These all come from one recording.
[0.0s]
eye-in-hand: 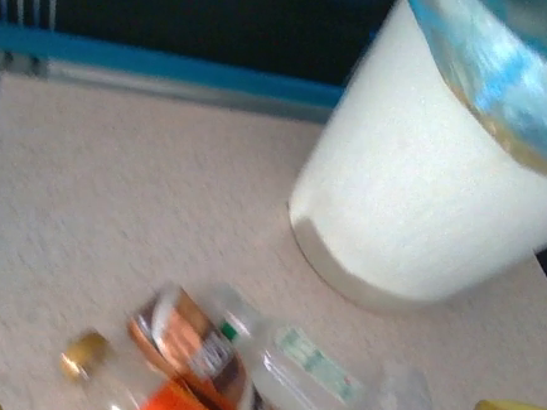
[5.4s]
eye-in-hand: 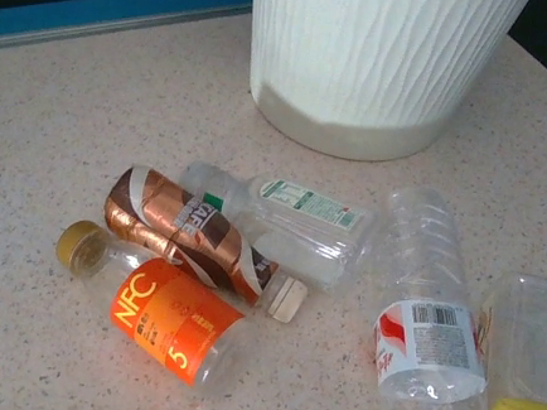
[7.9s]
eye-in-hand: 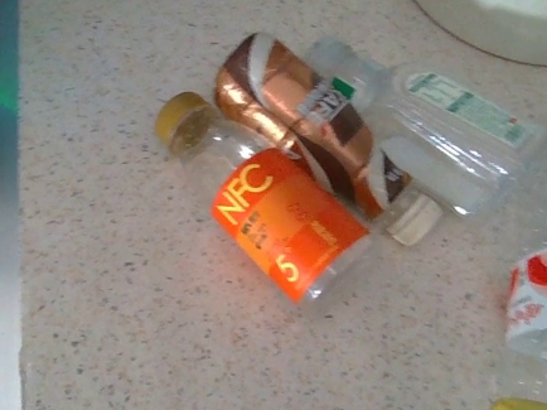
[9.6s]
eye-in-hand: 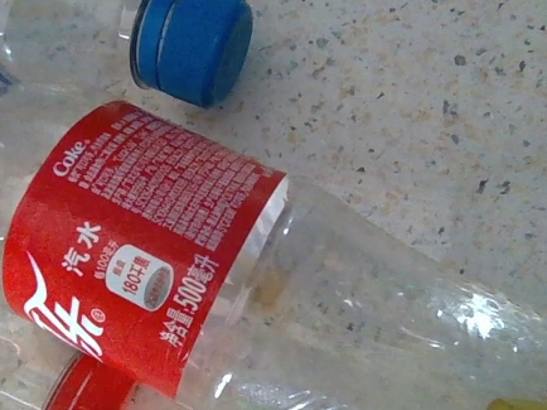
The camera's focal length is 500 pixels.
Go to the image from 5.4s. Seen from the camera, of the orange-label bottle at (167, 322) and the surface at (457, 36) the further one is the surface at (457, 36).
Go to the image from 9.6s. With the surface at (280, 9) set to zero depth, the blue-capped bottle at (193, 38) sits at -4 cm.
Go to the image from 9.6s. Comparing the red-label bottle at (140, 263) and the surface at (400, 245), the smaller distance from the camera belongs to the red-label bottle at (140, 263).
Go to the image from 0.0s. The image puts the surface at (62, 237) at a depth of 44 cm.
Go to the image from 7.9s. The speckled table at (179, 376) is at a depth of 28 cm.
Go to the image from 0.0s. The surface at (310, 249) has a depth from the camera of 53 cm.
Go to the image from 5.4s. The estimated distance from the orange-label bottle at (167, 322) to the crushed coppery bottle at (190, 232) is 7 cm.
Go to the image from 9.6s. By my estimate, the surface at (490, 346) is 14 cm from the camera.
